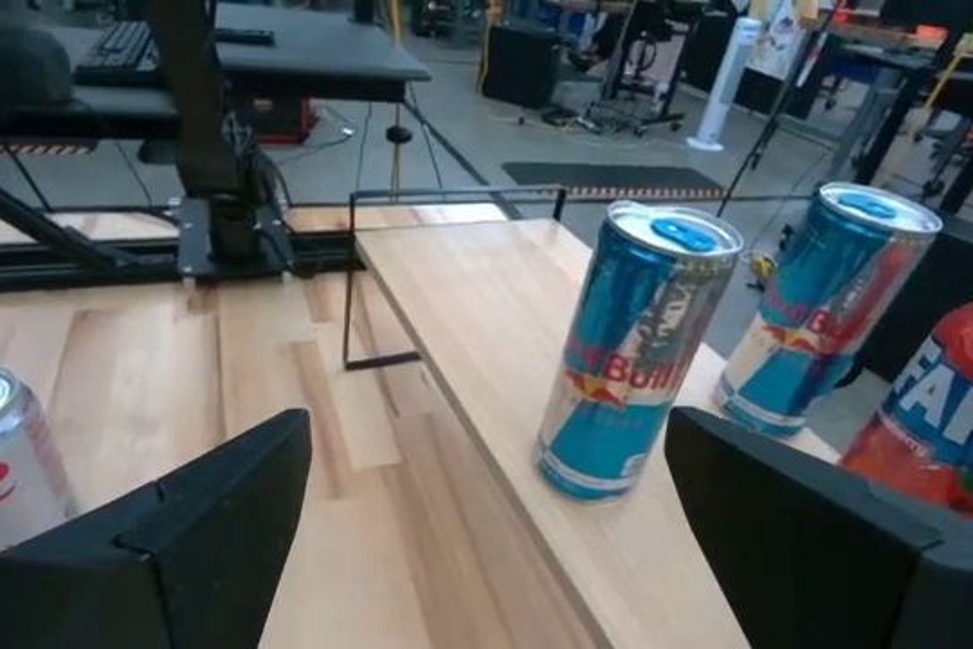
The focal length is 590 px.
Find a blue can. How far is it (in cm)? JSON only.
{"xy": [663, 262], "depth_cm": 21.2}
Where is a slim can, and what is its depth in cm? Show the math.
Pixel: (863, 237)
Edge pixels: (771, 276), (865, 337)
Size in pixels = √((865 − 771)² + (337 − 276)²) = 112 px
Physical size ≈ 5.5 cm
Depth = focal length × physical size ÷ size in pixels = 590 × 5.5 ÷ 112 = 29.0 cm
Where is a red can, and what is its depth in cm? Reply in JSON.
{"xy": [939, 440], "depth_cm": 23.9}
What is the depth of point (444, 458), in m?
0.490
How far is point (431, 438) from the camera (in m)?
0.508
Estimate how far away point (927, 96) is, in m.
2.147
